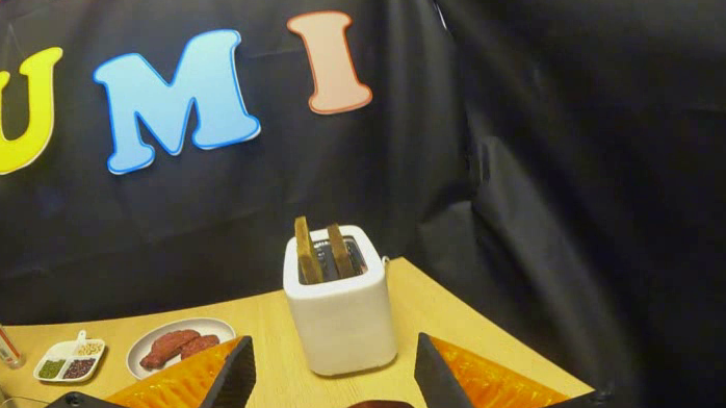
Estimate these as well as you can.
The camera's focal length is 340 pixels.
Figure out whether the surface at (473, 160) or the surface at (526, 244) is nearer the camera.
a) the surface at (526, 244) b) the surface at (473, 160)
a)
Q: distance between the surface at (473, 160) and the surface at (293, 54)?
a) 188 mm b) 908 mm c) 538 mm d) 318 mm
c)
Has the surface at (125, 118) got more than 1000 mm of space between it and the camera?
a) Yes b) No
b)
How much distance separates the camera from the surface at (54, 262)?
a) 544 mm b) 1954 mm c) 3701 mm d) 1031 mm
a)
